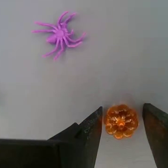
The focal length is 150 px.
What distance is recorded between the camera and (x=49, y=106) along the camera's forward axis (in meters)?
0.110

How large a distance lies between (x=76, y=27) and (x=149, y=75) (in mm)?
59

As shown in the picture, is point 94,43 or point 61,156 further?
point 94,43

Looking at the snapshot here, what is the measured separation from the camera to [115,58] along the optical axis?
0.328ft

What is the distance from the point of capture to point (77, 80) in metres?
0.105

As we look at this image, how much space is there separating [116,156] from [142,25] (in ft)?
0.305

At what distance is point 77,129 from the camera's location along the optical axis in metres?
0.070

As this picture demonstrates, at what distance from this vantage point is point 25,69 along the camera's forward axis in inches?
4.36

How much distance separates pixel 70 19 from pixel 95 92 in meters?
0.051

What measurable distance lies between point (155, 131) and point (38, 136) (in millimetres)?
80

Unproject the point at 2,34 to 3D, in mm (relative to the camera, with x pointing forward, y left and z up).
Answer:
(111, 54, 33)

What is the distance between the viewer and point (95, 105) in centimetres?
10.5

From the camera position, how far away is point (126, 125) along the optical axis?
9.5 cm

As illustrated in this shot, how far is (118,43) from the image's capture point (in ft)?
0.324

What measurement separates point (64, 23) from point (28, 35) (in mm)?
27

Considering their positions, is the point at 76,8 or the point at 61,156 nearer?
the point at 61,156

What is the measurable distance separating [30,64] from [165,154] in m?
0.098

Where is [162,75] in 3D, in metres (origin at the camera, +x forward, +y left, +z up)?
(0.096, -0.053, 0.006)

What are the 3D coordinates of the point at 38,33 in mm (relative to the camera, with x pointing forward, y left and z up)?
(107, 30, 34)

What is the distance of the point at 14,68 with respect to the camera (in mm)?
112

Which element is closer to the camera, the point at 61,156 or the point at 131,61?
the point at 61,156
